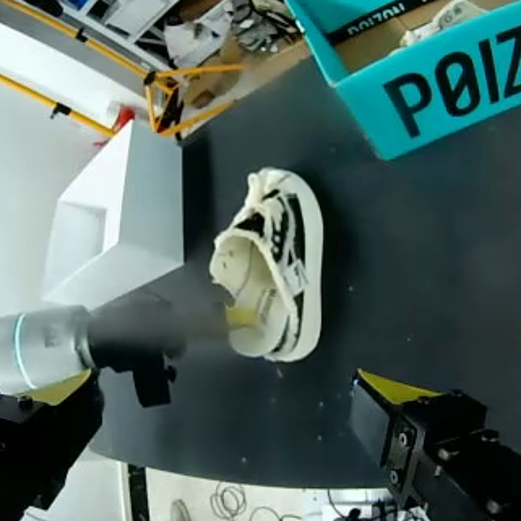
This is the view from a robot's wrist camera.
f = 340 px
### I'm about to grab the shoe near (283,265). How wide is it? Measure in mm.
about 135 millimetres

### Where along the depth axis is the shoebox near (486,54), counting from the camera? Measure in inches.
about 8.8 inches

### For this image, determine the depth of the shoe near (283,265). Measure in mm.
about 380 millimetres

